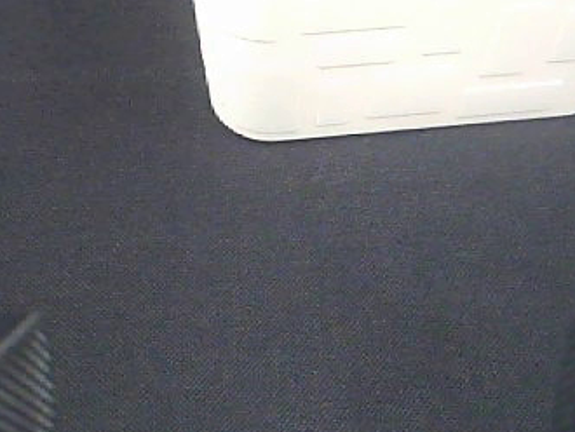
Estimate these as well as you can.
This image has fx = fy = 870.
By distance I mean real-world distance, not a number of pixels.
measured distance point (136, 326) to point (485, 297)	0.155 meters.
measured distance point (366, 169) to point (56, 293)	0.159 meters.
measured distance point (178, 28) to point (183, 211)	0.126 meters.
point (183, 211) depth value	0.420 meters.
estimated depth of point (56, 293)	0.394 meters.
